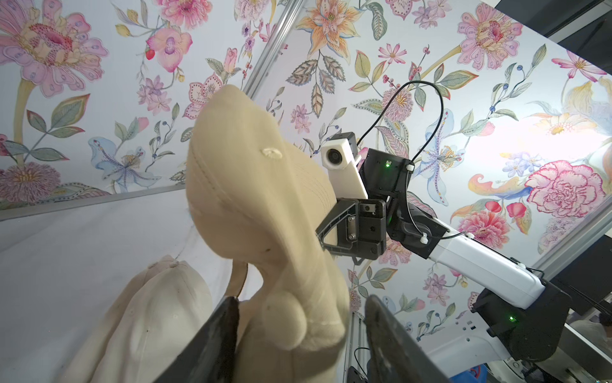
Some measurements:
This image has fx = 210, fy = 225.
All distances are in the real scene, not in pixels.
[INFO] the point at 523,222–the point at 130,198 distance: 43.9 in
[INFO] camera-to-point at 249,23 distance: 24.8 in
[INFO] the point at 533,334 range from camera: 13.2 in
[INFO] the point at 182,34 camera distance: 19.6 in
